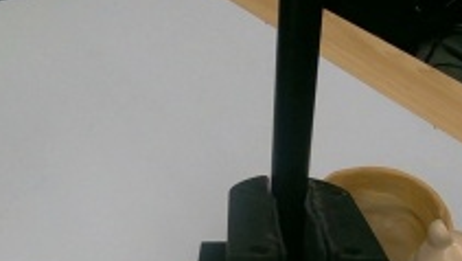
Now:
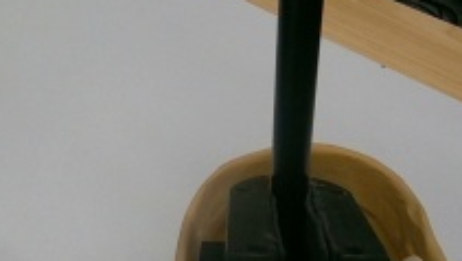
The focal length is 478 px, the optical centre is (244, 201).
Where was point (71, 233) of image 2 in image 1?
[202, 211]
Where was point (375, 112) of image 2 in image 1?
[424, 160]
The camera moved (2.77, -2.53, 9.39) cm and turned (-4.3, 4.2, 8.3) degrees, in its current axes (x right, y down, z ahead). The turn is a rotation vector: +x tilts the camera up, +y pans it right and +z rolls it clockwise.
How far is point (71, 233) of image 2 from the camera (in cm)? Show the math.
Match in image 1: (202, 211)
Lens distortion: small
With the camera's turn undone = (202, 211) rotated by (4.3, -4.2, -8.3) degrees = (166, 184)
Shift in x = 166 - 71 = 95 px
Pixels from centre = 166 - 244 = -78 px
Depth = (focal length * move right - pixels from centre * move ahead) / shift = (478 * 2.77 - (-78) * 9.39) / 95 = (1324.06 - (-732.42)) / 95 = 2056.48 / 95 = 21.6 cm
